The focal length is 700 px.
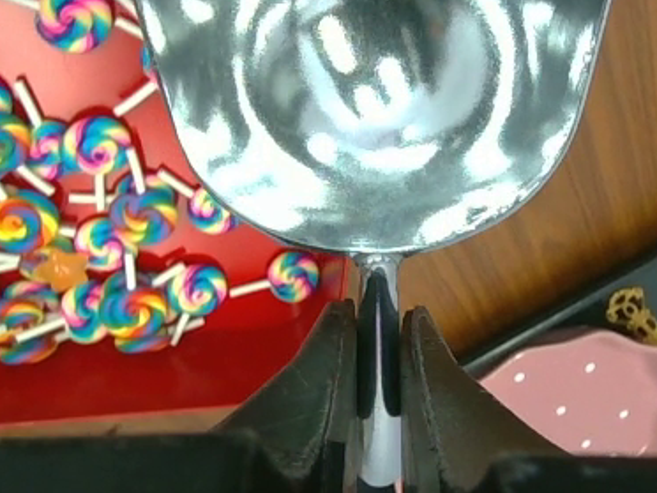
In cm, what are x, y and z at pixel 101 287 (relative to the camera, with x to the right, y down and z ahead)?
(-9.8, 1.8, 31.1)

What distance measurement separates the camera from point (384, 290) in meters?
0.12

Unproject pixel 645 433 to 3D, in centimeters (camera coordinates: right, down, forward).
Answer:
(20.9, 12.4, 44.3)

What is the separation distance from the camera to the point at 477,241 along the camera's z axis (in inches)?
13.92

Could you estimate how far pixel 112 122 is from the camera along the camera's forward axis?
0.911ft

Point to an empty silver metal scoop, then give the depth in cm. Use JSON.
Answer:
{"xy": [373, 13], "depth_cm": 9.8}

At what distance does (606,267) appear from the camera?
381 millimetres

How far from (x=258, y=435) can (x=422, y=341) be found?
0.04 m

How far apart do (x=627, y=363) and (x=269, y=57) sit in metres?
0.37

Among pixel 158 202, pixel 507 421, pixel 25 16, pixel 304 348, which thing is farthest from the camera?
pixel 158 202

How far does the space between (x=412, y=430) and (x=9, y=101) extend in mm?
239

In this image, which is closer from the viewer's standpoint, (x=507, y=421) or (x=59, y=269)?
(x=507, y=421)

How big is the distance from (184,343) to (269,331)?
0.132 feet

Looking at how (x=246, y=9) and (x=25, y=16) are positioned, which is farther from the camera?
(x=25, y=16)

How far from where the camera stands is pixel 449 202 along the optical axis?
0.11 metres

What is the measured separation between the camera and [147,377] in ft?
1.01

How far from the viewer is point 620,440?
44.3cm

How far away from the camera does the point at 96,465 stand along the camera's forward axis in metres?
0.04
